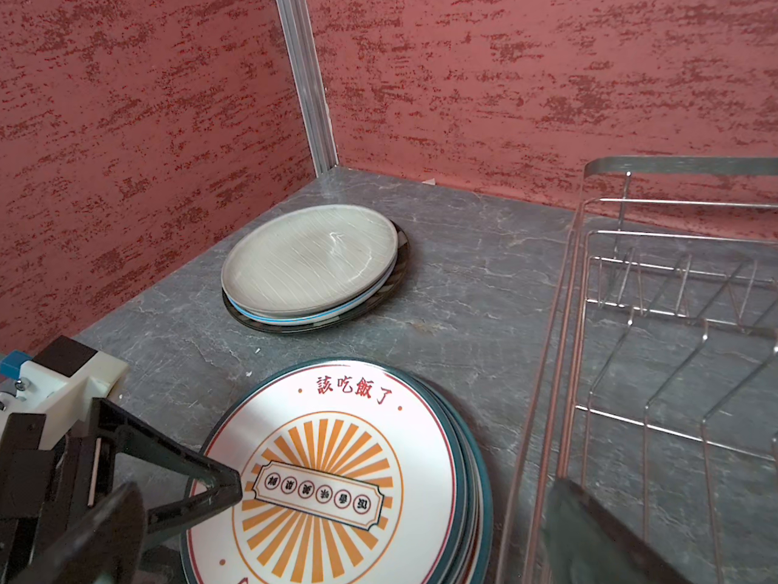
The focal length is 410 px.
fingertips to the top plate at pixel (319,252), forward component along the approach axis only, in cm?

39.4 cm.

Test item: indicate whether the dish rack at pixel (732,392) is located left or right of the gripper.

Right.

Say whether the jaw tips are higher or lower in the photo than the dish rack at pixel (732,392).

Lower.

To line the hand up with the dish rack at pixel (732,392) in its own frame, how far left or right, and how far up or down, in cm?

Right: 28.2 cm; down: 11.3 cm.

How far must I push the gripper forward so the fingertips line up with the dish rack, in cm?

15.9 cm.

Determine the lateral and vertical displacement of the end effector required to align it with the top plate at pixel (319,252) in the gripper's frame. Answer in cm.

Left: 1.8 cm; down: 11.4 cm.

